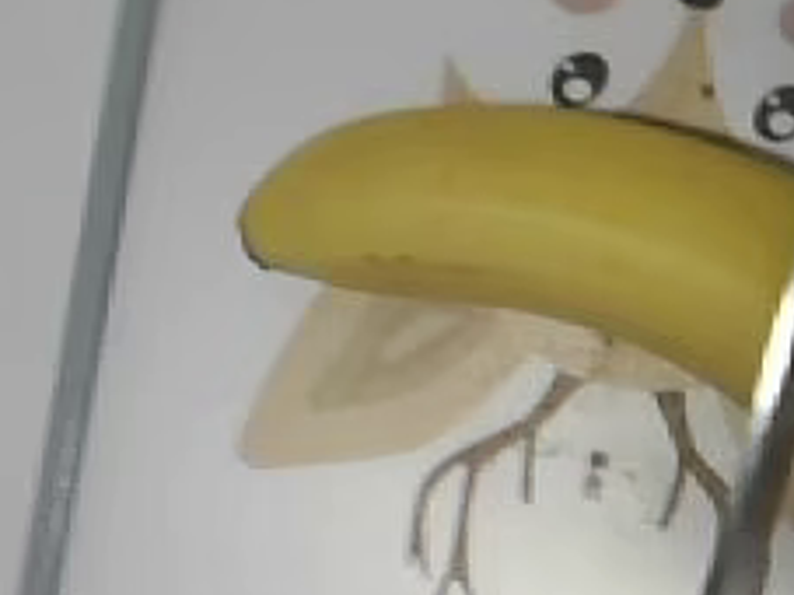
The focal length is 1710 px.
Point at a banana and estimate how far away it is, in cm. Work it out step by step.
Pixel: (652, 236)
Edges: (300, 147), (784, 286)
Span in the image = sqrt((784 - 300)**2 + (286 - 147)**2) = 504 px
Actual span ~ 8.6 cm
Depth = focal length * actual span / span in the image = 1710 * 8.6 / 504 = 29.2 cm
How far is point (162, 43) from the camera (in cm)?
32.0
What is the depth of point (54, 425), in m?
0.329
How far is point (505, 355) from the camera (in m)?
0.316
